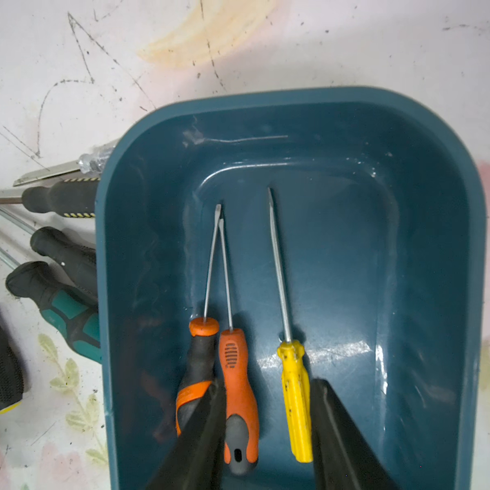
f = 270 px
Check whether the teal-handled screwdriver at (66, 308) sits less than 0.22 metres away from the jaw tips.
yes
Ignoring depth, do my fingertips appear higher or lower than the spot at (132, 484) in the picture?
higher
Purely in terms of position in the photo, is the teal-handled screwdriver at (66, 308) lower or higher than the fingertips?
higher
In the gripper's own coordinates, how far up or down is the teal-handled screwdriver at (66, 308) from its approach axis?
down: 0.038 metres
